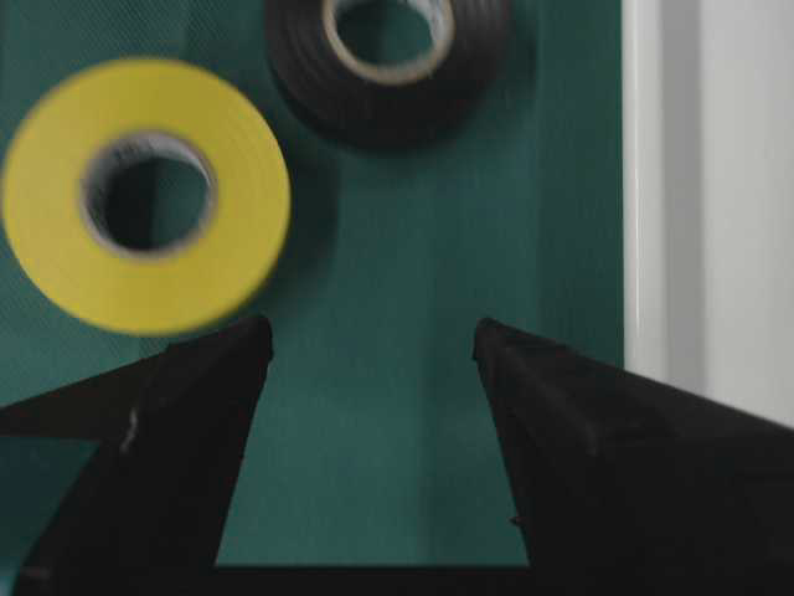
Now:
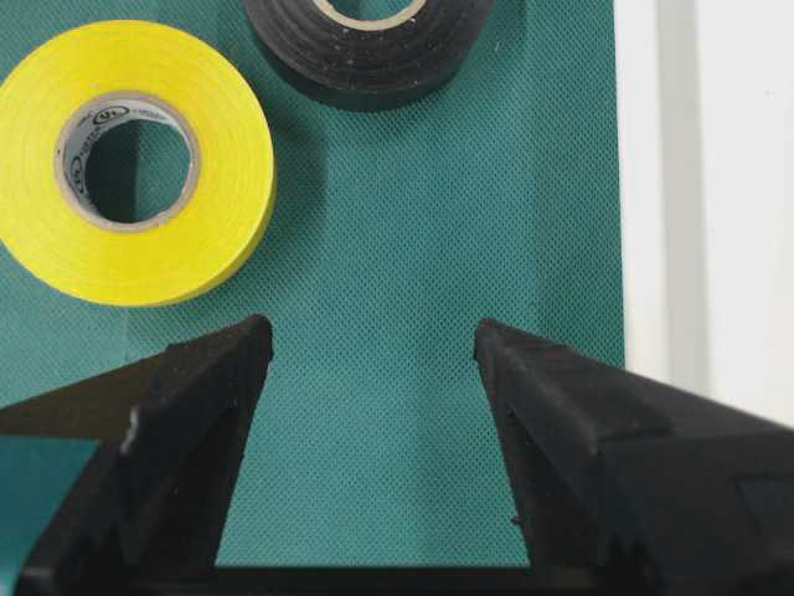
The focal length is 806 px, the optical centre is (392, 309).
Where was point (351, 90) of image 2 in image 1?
[365, 132]
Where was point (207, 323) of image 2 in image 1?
hidden
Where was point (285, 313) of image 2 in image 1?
[294, 343]
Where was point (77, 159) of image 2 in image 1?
[99, 191]
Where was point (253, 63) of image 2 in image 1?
[272, 105]
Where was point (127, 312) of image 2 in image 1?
[139, 340]
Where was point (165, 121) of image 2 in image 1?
[186, 158]
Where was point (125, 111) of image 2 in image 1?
[148, 147]
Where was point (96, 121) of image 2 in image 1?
[119, 156]
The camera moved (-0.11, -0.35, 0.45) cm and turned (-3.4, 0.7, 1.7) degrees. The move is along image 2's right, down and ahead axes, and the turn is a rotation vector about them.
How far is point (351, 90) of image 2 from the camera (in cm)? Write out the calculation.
Same point in image 1: (365, 132)
Lens distortion: small
With the camera's turn undone = (365, 132) rotated by (3.4, -0.7, -1.7) degrees = (349, 82)
Disparity in y = 82 - 90 = -8 px, too small to triangulate
Depth ≈ 21.4 cm
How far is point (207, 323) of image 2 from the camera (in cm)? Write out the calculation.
Same point in image 1: hidden, so can't triangulate
Depth ≈ 22.6 cm
